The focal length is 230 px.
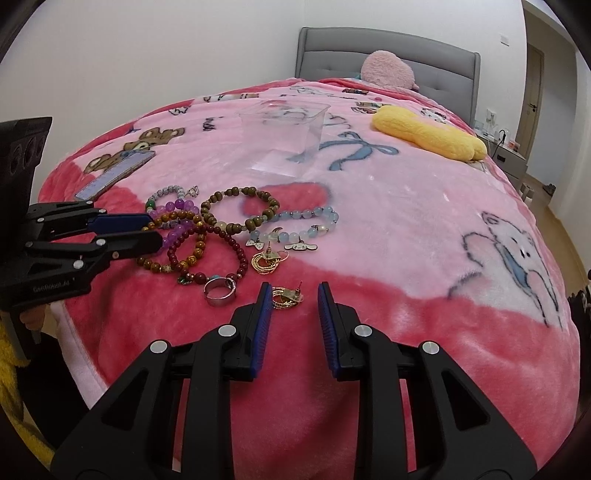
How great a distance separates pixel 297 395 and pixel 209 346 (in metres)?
0.05

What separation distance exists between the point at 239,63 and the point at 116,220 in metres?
1.53

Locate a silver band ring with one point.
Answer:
(219,290)

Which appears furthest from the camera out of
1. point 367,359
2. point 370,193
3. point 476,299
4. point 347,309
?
point 370,193

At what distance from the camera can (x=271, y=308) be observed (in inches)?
4.16

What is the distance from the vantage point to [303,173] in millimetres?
265

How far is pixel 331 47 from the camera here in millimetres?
1433

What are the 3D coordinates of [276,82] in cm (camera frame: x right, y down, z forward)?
(-11.3, -101.6, 127.5)

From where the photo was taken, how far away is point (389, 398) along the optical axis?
0.05 meters

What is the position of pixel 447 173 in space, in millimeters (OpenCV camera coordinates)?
(242, -95, 289)

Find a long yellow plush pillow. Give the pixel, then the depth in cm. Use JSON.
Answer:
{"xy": [428, 134], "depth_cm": 37.8}

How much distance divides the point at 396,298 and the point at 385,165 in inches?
8.75

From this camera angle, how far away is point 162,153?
33.3 cm

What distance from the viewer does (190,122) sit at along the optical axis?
0.48 m

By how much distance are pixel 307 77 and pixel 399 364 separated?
212.1 cm

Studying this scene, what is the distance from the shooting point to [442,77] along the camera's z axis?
110.8 cm

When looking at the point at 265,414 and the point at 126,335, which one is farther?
the point at 126,335

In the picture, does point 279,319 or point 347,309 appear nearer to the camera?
point 347,309

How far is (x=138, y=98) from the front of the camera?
75.2 centimetres
